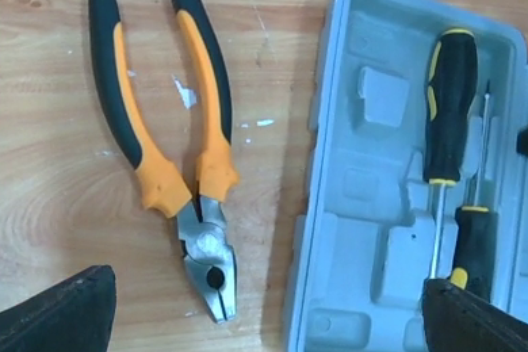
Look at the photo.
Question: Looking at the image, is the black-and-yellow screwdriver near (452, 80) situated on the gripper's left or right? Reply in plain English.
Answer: That's right.

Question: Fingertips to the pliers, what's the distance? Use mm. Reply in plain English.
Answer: I estimate 101 millimetres.

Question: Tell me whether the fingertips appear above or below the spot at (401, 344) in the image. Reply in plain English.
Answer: The fingertips appear above the spot at (401, 344) in the image.

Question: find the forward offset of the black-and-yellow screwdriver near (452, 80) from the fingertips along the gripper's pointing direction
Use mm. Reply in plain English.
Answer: That'd be 155 millimetres.

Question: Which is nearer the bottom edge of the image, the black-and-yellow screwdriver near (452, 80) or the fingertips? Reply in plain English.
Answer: The fingertips are closer to the bottom edge than the black-and-yellow screwdriver near (452, 80).

